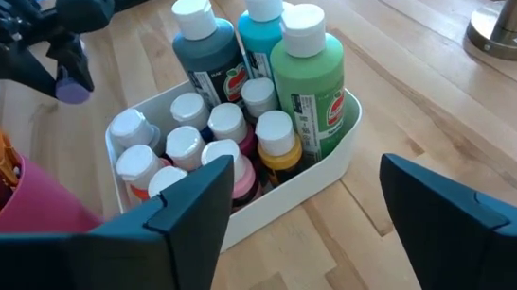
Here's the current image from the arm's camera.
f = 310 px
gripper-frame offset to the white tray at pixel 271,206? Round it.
Left: 2 centimetres; down: 10 centimetres; forward: 12 centimetres
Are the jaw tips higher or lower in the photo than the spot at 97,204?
Higher
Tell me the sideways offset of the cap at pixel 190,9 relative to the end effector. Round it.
Left: 8 centimetres
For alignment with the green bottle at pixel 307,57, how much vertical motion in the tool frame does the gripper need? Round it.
Up: 2 centimetres
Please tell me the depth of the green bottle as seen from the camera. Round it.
About 20 centimetres
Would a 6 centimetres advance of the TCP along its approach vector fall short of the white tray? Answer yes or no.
Yes
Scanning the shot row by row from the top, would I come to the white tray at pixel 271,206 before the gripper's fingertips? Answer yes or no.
No
